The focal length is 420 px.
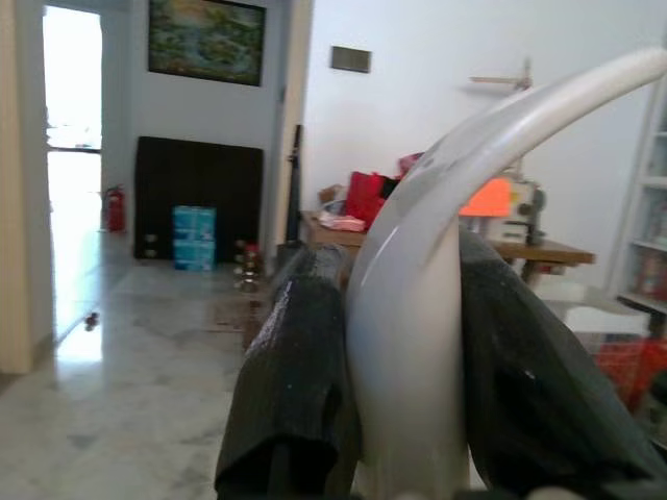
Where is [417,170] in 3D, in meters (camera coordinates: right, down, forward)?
(0.014, -0.012, 0.071)

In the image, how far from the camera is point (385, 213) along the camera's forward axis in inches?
2.82

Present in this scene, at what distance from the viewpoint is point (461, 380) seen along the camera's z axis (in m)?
0.07

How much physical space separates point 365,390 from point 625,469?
61 millimetres

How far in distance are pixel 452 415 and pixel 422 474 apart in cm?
1.1

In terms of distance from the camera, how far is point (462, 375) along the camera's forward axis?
0.219 feet

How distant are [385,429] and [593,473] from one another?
5.2cm

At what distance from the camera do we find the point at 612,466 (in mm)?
85

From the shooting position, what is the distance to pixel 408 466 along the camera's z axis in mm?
67

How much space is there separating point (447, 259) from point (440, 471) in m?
0.03

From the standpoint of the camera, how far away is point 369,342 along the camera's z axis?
6.6 cm

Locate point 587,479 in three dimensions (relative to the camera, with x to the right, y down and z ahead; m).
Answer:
(0.053, 0.049, 0.088)

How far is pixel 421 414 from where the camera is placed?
0.07 m

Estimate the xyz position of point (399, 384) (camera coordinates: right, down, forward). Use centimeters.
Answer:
(1.0, 2.2, 6.5)

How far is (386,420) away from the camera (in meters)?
0.07

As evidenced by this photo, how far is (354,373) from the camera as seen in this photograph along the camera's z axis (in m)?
0.07
